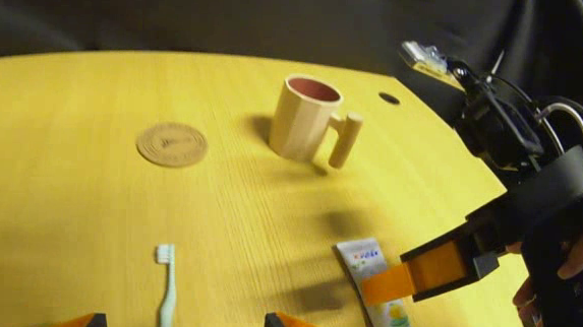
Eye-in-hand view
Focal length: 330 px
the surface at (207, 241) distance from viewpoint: 30.4 centimeters
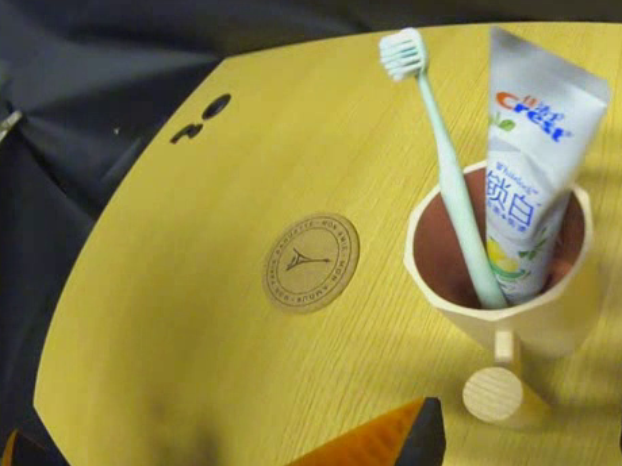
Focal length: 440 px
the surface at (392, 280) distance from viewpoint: 29.2 centimeters
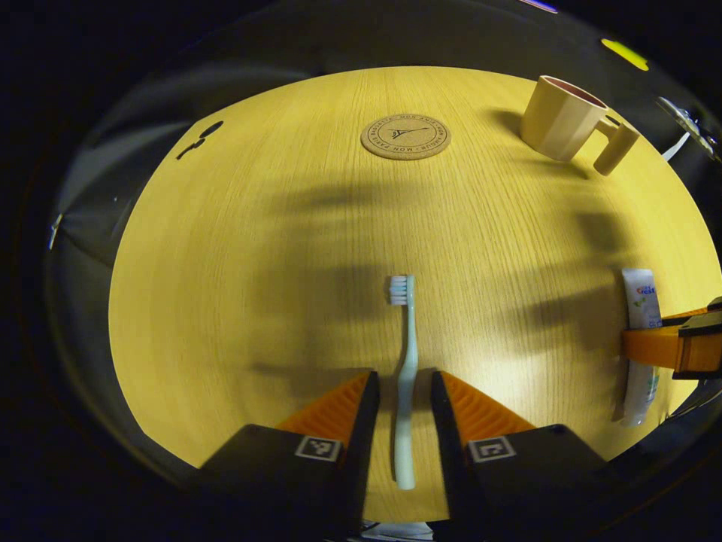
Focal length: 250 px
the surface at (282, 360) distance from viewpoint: 16.5 centimeters
